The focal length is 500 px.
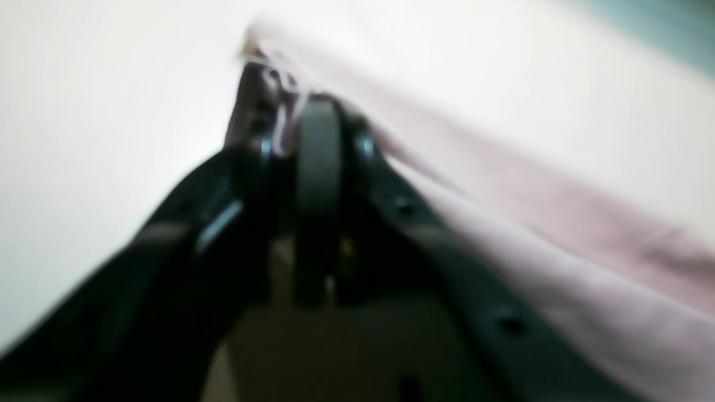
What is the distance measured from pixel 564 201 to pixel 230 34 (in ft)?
0.987

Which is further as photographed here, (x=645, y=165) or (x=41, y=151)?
(x=645, y=165)

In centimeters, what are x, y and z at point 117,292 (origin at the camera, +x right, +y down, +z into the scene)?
(-3.1, 1.2, 6.3)

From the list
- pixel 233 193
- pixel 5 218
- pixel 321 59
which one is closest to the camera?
pixel 233 193

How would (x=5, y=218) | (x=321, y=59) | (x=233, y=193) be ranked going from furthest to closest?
(x=321, y=59)
(x=5, y=218)
(x=233, y=193)

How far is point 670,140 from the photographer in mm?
526

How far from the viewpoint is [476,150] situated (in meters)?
0.414

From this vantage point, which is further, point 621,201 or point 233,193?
point 621,201

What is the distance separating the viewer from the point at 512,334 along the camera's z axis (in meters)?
0.066

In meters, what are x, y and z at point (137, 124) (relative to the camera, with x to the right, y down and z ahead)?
(-0.156, -0.054, 0.334)

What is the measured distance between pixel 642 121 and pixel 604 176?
0.099 meters

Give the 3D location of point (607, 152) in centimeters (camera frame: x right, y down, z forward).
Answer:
(22.6, -4.6, 48.5)

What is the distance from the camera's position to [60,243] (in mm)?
287

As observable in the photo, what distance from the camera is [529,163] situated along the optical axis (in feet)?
1.416

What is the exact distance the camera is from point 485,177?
405mm

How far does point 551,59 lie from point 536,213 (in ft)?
0.654

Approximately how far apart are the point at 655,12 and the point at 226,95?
1.774ft

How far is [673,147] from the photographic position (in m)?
0.522

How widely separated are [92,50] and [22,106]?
66 millimetres

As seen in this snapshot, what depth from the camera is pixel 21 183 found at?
11.41 inches

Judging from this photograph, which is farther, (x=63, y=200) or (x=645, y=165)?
(x=645, y=165)

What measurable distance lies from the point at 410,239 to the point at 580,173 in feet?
1.384

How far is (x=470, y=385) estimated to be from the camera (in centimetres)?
6.5
